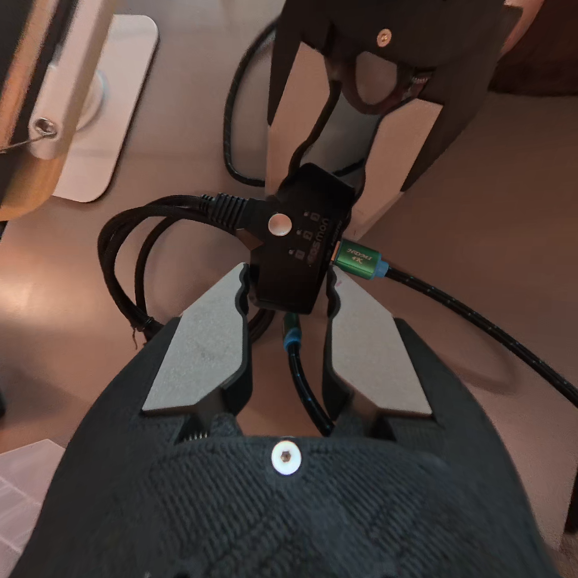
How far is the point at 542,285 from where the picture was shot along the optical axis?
17.9 centimetres

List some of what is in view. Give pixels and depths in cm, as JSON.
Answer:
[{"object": "tan table", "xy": [484, 250], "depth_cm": 18.9}, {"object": "translucent box", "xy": [18, 500], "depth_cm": 17.8}, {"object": "black HDMI switch", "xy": [297, 247], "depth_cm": 14.7}, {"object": "green HDMI plug", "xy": [356, 258], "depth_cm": 15.2}, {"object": "blue collar", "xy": [292, 343], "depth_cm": 14.5}]

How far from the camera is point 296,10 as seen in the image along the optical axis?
11.3 cm

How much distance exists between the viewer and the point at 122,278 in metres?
0.251

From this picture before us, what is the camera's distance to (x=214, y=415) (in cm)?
6.6

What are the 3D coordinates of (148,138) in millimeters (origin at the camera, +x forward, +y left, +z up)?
(264, 153, 164)

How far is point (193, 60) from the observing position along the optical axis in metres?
0.264

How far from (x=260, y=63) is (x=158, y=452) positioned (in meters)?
0.329

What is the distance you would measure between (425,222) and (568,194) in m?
0.101

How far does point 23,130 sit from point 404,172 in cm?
24.7

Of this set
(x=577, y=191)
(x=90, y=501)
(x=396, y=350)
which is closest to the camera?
(x=90, y=501)

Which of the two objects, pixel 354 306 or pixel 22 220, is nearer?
pixel 354 306

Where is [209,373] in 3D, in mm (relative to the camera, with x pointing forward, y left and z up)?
(72, 23, -25)

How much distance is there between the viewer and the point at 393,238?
203 mm

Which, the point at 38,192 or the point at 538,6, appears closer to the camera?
the point at 538,6

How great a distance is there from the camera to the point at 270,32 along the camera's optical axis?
248 mm

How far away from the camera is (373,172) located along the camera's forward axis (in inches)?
5.41

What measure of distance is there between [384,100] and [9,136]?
240mm
